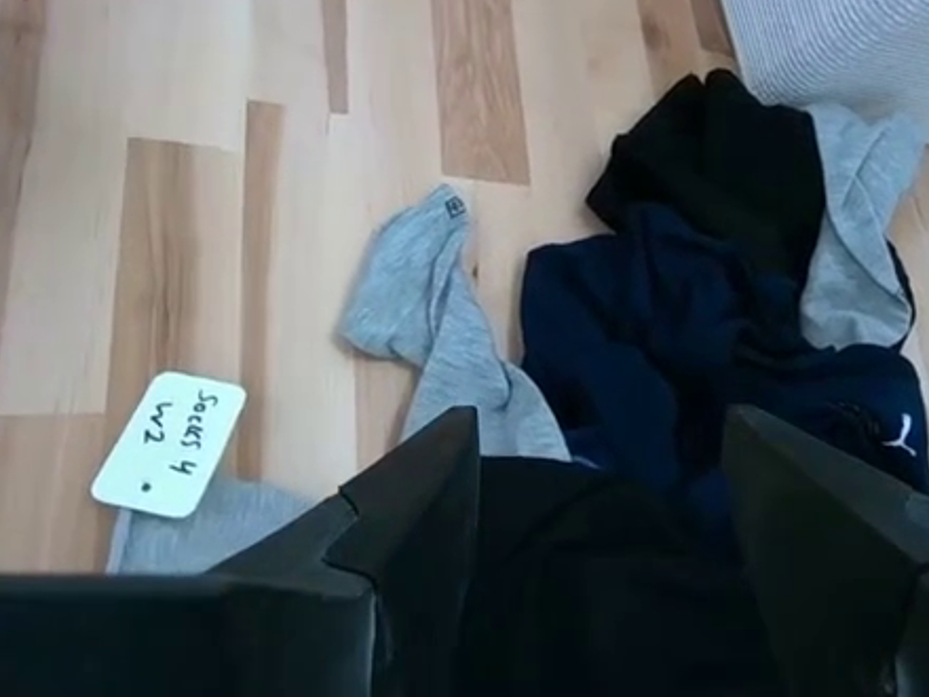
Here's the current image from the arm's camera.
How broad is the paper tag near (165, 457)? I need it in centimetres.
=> About 3.5 centimetres
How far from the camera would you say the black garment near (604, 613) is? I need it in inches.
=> About 8.9 inches
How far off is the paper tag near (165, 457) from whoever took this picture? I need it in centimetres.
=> About 23.2 centimetres
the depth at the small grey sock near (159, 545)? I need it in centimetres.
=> About 21.9 centimetres
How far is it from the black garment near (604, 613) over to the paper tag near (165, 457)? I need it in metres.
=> About 0.158 metres
